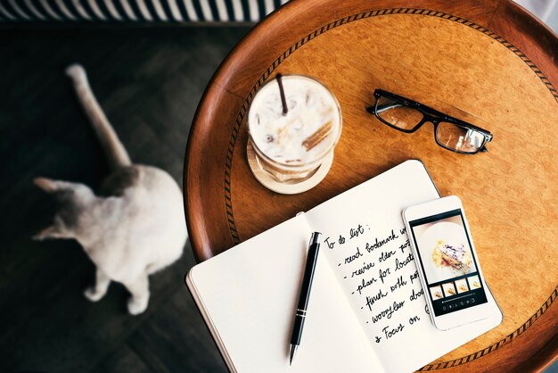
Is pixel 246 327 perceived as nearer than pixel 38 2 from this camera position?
Yes

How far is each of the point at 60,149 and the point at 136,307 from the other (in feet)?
1.68

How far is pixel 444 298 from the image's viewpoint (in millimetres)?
695

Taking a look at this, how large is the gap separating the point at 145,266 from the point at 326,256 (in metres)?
0.60

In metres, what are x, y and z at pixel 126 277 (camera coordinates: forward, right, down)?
(1.11, -0.38, 0.22)

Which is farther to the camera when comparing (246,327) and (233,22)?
(233,22)

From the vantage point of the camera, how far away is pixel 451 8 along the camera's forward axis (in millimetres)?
760

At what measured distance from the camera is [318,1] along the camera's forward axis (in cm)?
75

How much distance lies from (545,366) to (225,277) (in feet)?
1.68

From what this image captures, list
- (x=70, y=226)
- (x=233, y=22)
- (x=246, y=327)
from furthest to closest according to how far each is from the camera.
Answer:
(x=233, y=22)
(x=70, y=226)
(x=246, y=327)

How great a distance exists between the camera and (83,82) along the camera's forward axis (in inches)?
52.2

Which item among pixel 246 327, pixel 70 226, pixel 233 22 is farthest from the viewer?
pixel 233 22

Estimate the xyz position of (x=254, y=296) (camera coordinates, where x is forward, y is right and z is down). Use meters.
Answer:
(0.68, -0.04, 0.17)

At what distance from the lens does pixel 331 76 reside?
749 mm

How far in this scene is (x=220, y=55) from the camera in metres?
1.35

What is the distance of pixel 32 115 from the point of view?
1.34 metres

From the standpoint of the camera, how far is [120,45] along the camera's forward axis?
1365mm

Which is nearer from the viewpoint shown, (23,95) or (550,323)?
(550,323)

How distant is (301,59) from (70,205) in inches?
26.6

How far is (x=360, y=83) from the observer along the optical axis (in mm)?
749

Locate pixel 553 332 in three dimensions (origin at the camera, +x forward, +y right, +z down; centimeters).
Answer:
(71, 43, 23)

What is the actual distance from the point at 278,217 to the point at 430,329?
290mm

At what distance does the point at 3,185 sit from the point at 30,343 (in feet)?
1.49
